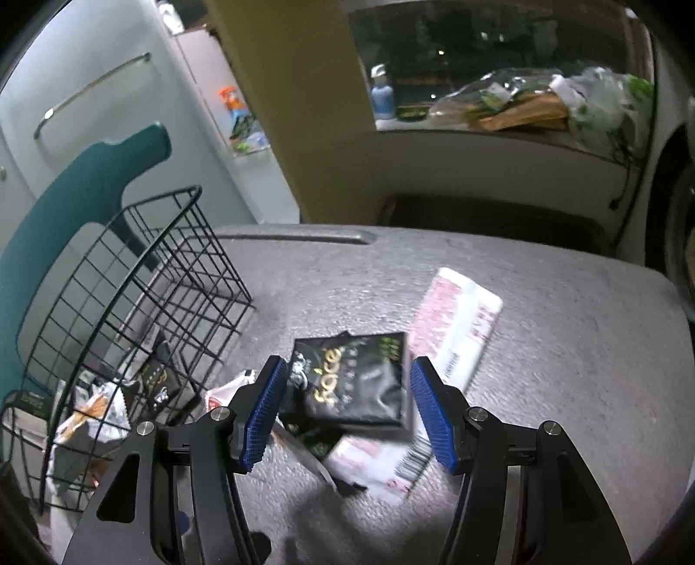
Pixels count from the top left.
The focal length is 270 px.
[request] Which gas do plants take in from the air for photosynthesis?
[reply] Carbon dioxide
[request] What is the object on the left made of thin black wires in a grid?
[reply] It is a black wire basket.
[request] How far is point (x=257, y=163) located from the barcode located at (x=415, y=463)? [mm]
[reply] 984 millimetres
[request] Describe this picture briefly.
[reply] A black gripper with blue pads is around a dark packet on a grey surface, with other packaging beneath it, a wire basket to the left and household clutter in the background.
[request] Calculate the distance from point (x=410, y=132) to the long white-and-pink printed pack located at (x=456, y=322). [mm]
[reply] 622 millimetres
